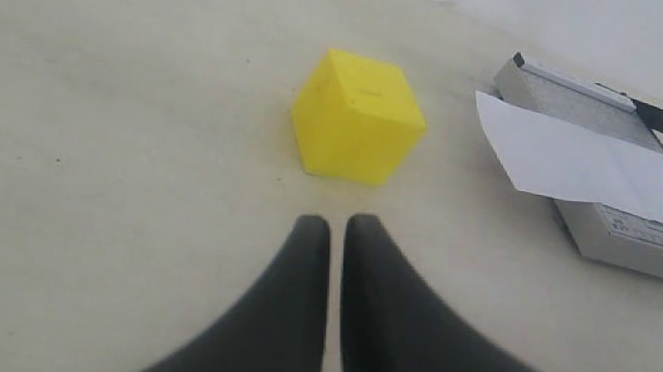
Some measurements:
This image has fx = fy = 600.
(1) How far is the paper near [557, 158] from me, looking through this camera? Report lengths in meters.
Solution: I'd say 0.505 m.
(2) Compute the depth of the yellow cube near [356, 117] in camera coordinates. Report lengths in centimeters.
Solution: Somewhere near 36.6 cm.
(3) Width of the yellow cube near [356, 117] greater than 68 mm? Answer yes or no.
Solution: yes
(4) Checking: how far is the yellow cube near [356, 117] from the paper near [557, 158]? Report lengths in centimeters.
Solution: Around 22.3 cm, point to point.
